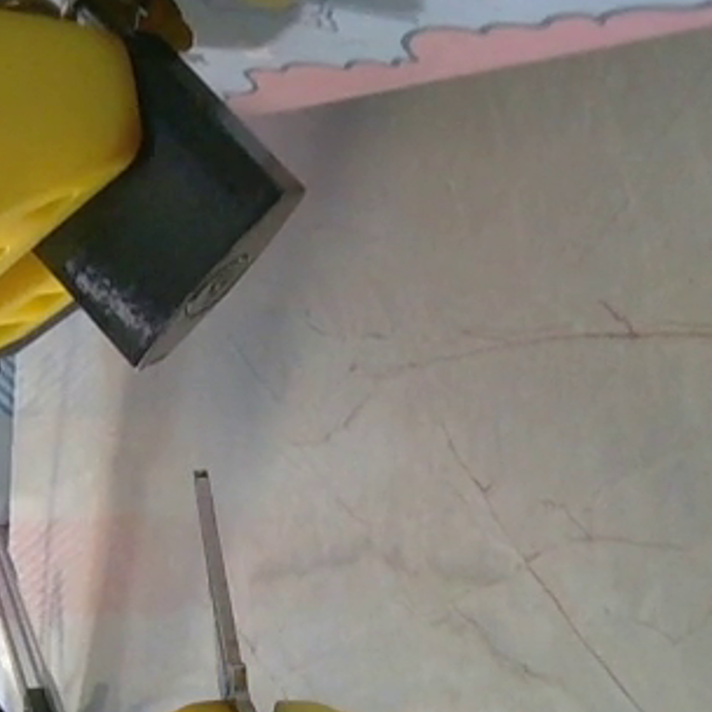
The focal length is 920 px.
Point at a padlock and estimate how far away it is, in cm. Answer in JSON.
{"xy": [181, 230], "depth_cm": 11.1}
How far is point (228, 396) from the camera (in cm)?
26.0
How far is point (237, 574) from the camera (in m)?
0.252
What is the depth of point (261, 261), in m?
0.239
